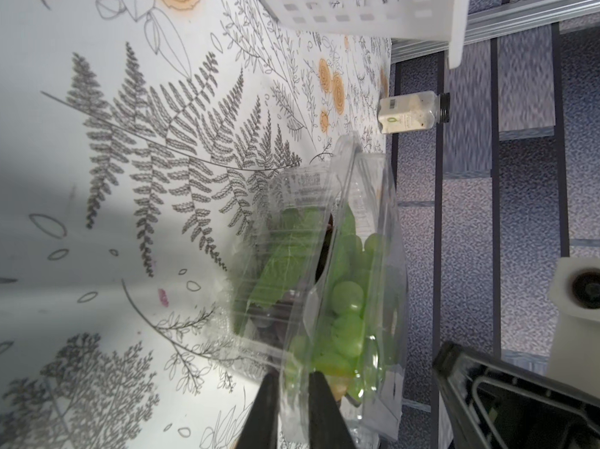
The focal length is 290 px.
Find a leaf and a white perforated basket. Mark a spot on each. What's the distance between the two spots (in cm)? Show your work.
Leaf: at (111, 8), depth ≈ 9.5 cm
White perforated basket: at (413, 5), depth ≈ 13.2 cm
Difference across the image ≈ 12.0 cm
Depth difference = 13.2 - 9.5 = 3.7 cm
Total distance = √(difference across the image² + depth difference²) = √(12.0² + 3.7²) = 12.6 cm
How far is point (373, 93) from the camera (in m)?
0.45
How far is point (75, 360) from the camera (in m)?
0.09
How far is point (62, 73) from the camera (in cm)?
8.3
